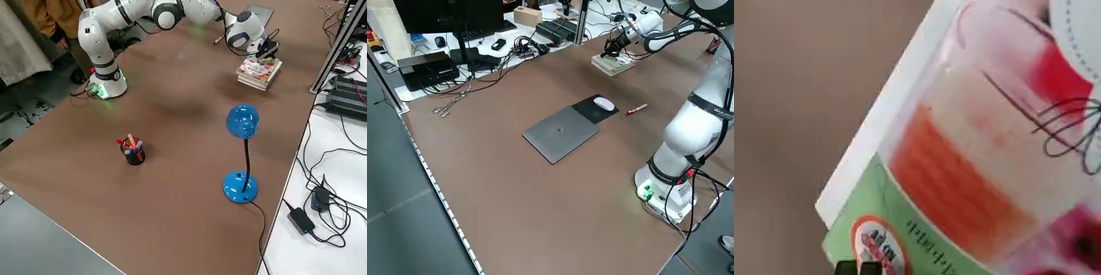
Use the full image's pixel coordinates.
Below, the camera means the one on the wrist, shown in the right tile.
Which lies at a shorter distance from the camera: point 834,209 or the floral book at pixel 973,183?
the floral book at pixel 973,183
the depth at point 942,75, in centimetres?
13.9 centimetres
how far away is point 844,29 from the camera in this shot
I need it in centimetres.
22.5 centimetres
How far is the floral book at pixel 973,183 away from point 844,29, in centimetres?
12.7 centimetres
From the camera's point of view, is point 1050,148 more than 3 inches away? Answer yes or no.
yes
